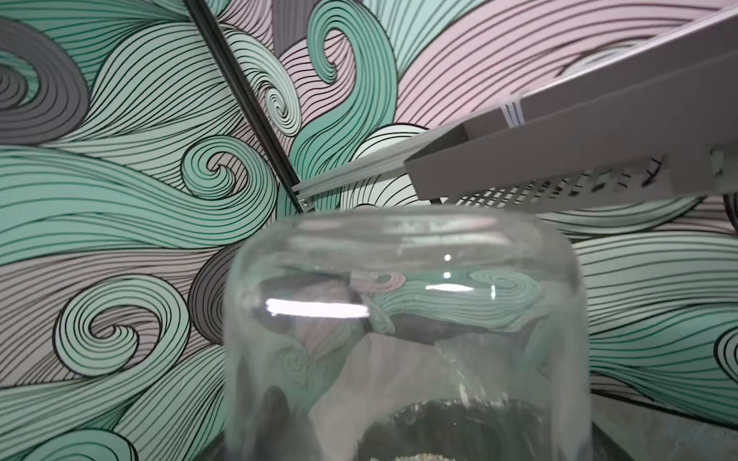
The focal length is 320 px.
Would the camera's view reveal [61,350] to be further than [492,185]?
Yes

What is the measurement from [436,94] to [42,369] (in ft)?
2.201

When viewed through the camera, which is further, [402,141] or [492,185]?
[402,141]

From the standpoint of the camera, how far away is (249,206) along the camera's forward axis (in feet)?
2.311

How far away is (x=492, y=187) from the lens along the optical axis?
24.0cm

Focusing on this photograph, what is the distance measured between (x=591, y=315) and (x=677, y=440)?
0.150 meters

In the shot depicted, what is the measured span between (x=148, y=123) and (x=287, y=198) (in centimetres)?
26.8

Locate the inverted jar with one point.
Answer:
(405, 355)

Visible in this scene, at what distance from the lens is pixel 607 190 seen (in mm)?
181

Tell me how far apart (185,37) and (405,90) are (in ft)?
1.560

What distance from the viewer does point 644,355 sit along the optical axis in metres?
0.356

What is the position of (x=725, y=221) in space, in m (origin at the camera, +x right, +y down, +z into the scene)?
(0.331, -0.008, 0.257)

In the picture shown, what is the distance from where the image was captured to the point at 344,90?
51.1 centimetres

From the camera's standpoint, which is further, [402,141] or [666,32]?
[402,141]

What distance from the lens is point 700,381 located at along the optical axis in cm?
32.1

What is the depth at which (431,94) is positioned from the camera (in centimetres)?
41.1

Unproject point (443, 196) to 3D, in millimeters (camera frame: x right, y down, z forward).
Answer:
(67, -27, 272)

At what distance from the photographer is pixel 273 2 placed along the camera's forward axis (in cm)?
52.5
